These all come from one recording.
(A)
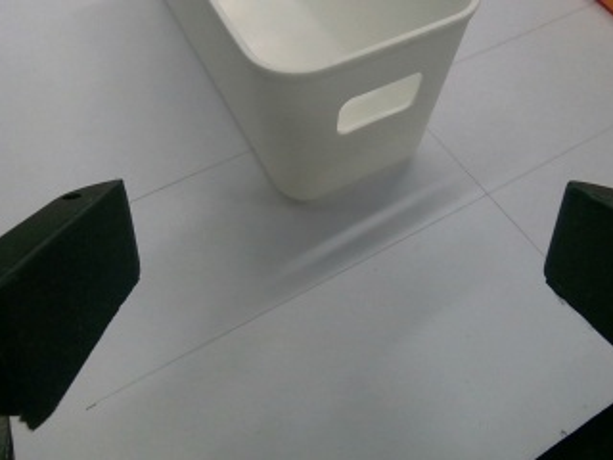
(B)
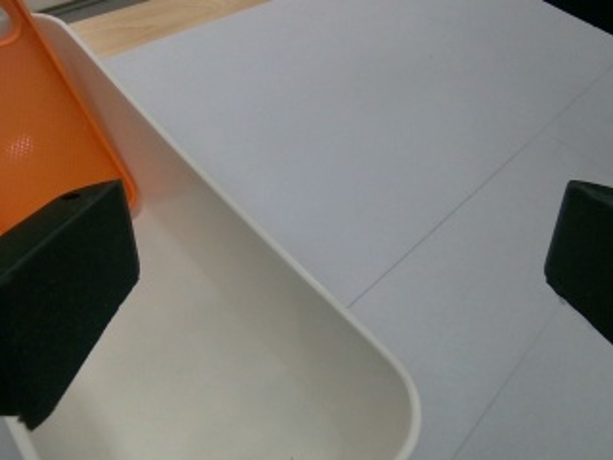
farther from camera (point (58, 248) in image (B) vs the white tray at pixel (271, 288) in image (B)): white tray at pixel (271, 288) in image (B)
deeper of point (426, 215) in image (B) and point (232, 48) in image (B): point (232, 48) in image (B)
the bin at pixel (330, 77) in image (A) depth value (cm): 14.7
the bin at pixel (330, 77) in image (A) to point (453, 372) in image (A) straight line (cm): 13.3
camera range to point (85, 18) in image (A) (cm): 31.2
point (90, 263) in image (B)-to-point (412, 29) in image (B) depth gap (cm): 37.4
